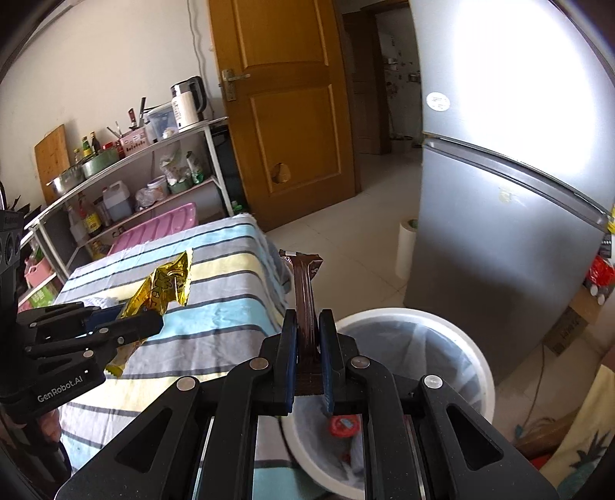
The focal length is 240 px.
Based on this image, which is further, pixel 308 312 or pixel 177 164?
pixel 177 164

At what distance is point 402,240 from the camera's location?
0.873m

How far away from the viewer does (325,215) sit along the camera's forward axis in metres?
1.486

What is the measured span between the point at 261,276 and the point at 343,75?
1432 millimetres

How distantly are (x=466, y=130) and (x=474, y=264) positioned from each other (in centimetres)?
31.2

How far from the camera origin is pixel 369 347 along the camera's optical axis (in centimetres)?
31.6

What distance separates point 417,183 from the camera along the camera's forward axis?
176.9cm

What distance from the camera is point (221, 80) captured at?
2.834 feet

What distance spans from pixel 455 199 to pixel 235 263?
0.486m

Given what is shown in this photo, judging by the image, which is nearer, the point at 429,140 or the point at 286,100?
the point at 429,140

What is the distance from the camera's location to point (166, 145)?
0.989m

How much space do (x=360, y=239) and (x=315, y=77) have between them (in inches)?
39.02

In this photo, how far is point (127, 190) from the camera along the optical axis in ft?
3.465

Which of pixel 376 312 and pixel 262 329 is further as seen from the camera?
pixel 376 312

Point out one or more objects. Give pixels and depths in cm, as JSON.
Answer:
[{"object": "striped tablecloth", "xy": [215, 300], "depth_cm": 29.6}, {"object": "red scrap", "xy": [342, 426], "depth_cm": 28.9}, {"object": "gold wrapper", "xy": [165, 289], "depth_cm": 14.1}, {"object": "brown wrapper", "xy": [305, 292], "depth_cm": 11.9}, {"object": "white bin", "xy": [452, 330], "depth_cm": 24.9}]

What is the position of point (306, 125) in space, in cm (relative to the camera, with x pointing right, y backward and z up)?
(0.7, -122.6, 77.2)

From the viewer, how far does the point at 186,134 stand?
2.988 feet

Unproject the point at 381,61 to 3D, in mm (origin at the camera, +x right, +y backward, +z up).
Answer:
(900, -1972, 2343)
